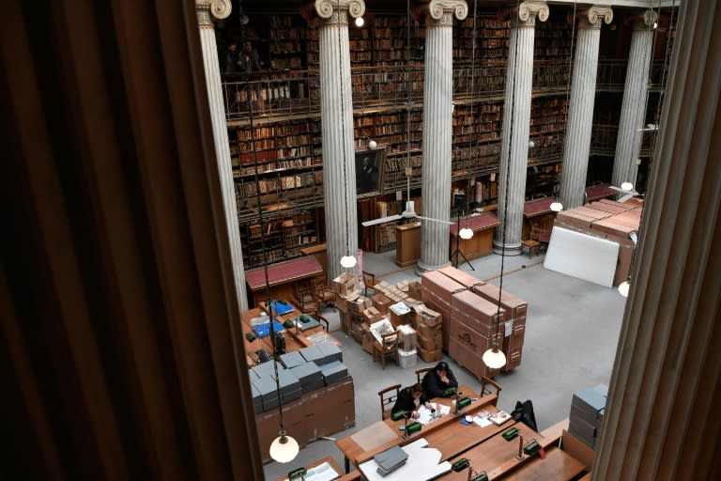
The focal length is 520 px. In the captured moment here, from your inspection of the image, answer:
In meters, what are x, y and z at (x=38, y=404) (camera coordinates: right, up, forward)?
(-0.71, -0.36, 1.14)

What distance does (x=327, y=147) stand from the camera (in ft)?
31.1

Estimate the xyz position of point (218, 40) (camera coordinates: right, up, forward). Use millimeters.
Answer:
(-2747, 3854, 10008)

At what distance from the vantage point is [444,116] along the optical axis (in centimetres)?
1033

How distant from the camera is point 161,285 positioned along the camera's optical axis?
3.95ft

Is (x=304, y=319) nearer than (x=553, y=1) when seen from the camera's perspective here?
Yes

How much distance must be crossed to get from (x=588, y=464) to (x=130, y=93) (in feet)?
19.8

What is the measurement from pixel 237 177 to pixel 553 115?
973 cm

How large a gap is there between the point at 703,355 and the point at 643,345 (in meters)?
0.25

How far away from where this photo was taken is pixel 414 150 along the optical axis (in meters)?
13.0

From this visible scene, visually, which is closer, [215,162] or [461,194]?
[215,162]

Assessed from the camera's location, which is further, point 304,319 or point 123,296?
point 304,319

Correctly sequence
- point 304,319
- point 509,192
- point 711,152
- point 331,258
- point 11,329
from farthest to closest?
point 509,192 → point 331,258 → point 304,319 → point 711,152 → point 11,329

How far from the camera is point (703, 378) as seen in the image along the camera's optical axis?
7.69ft

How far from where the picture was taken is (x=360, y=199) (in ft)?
39.8

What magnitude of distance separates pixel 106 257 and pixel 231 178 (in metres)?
7.77

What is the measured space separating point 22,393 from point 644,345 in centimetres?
251

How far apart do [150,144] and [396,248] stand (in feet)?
36.7

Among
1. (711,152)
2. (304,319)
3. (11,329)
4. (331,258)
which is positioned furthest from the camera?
(331,258)

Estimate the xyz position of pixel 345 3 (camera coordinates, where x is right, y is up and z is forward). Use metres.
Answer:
(-0.26, 3.91, 8.54)

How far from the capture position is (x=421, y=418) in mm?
6305

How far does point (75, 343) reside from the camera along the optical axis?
1135mm

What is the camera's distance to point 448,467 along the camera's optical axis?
5457 millimetres
